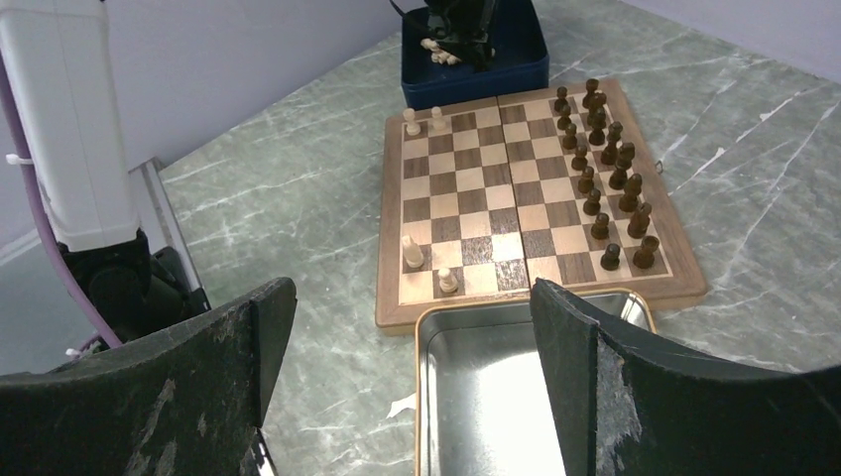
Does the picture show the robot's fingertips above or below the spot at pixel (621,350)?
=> Above.
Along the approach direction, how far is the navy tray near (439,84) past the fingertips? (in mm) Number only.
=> 398
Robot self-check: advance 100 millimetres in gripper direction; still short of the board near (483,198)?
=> Yes.
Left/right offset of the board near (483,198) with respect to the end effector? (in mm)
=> right: 62
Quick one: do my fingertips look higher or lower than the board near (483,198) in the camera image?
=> Lower.
